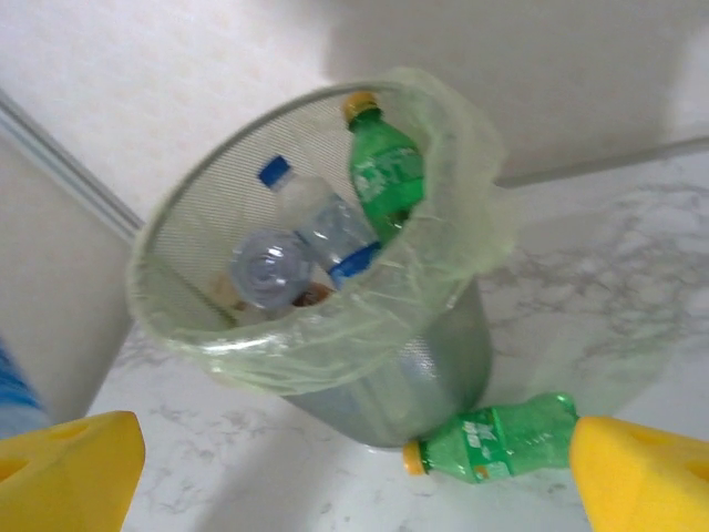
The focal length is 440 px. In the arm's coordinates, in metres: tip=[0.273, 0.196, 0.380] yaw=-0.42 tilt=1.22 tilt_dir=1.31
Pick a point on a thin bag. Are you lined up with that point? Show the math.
Thin bag: at (332, 338)
Going straight down, the gripper lands: below the picture
Error right in the picture ≈ -0.057 m
Error up in the picture ≈ 0.101 m
Picture right, in the arm's axes = (cos(yaw), sin(yaw)) = (cos(-0.42), sin(-0.42)) = (0.913, -0.408)
Picture up, in the arm's axes = (-sin(yaw), cos(yaw)) = (0.408, 0.913)
Move = error right * picture right + error up * picture up = -0.057 * (0.913, -0.408) + 0.101 * (0.408, 0.913) = (-0.011, 0.115) m
Goal = tip + move = (0.273, 0.196) + (-0.011, 0.115) = (0.262, 0.311) m
Distance to move = sqrt((-0.011)^2 + 0.115^2) = 0.116 m
Lined up (within 0.02 m)? 0.116 >= 0.02, so no
